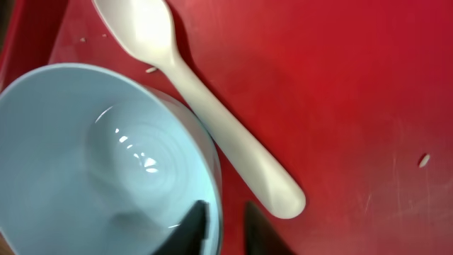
Input: Someone sees this photo directly on a screen. Which half, right or left, should they look at to find the part of the light blue bowl at pixel 109,159?
Output: left
Input: A hand reaching in from which edge of the photo is less likely to knock the white spoon at pixel 137,18, right or left?
Output: right
